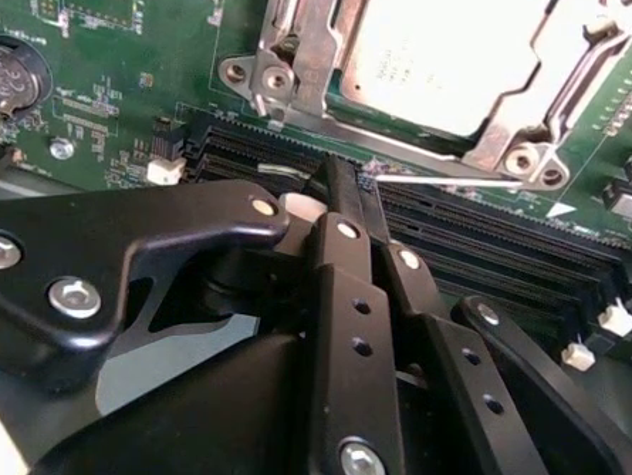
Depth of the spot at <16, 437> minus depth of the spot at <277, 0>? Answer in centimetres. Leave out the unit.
-7
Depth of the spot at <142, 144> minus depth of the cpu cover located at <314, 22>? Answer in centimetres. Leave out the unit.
4
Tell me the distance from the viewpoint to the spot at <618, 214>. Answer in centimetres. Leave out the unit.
16
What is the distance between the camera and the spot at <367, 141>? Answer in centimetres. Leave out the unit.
16
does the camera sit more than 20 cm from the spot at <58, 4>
no
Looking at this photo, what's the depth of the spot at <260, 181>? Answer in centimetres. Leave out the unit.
17
